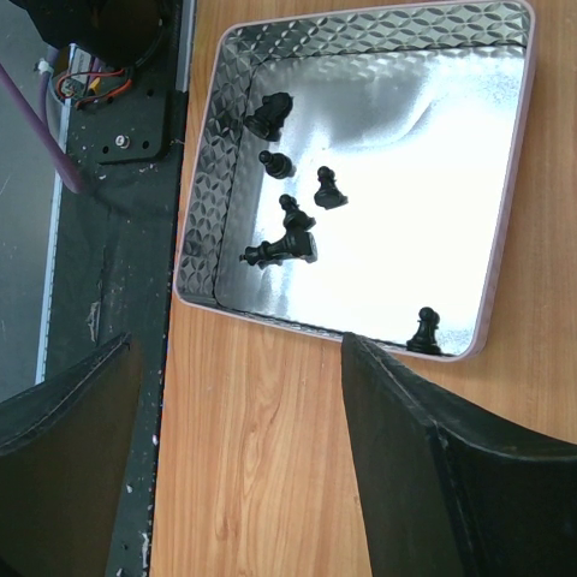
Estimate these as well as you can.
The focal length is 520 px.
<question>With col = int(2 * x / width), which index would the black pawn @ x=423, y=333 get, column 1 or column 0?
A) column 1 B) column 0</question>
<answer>A</answer>
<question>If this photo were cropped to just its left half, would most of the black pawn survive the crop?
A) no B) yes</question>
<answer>A</answer>
